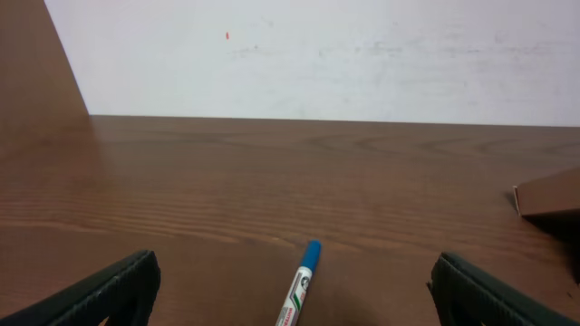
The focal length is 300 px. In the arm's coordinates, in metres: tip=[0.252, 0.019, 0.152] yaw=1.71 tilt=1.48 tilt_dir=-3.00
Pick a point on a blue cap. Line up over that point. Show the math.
Blue cap: pixel (309, 263)
Spot straight below the gripper: below the image
Error right in the image ≈ 0.014 m
Error up in the image ≈ 0.131 m
Image right, in the arm's axes = (cos(yaw), sin(yaw)) = (cos(1.71), sin(1.71)) = (-0.139, 0.990)
Image up, in the arm's axes = (-sin(yaw), cos(yaw)) = (-0.990, -0.139)
Move = error right × image right + error up × image up = 0.014 × (-0.139, 0.990) + 0.131 × (-0.990, -0.139) = (-0.132, -0.004) m
Goal = tip + move = (0.252, 0.019) + (-0.132, -0.004) = (0.120, 0.015) m
Length of the move = √((-0.132)² + (-0.004)²) = 0.132 m
Lined up to begin with (within 0.02 m)? 0.132 ≥ 0.02, so no
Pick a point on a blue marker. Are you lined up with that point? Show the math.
Blue marker: pixel (296, 293)
Spot straight below the gripper: below the image
Error right in the image ≈ 0.001 m
Error up in the image ≈ 0.097 m
Image right, in the arm's axes = (cos(yaw), sin(yaw)) = (cos(1.71), sin(1.71)) = (-0.139, 0.990)
Image up, in the arm's axes = (-sin(yaw), cos(yaw)) = (-0.990, -0.139)
Move = error right × image right + error up × image up = 0.001 × (-0.139, 0.990) + 0.097 × (-0.990, -0.139) = (-0.096, -0.012) m
Goal = tip + move = (0.252, 0.019) + (-0.096, -0.012) = (0.156, 0.007) m
Length of the move = √((-0.096)² + (-0.012)²) = 0.097 m
Lined up (within 0.02 m)? 0.097 ≥ 0.02, so no
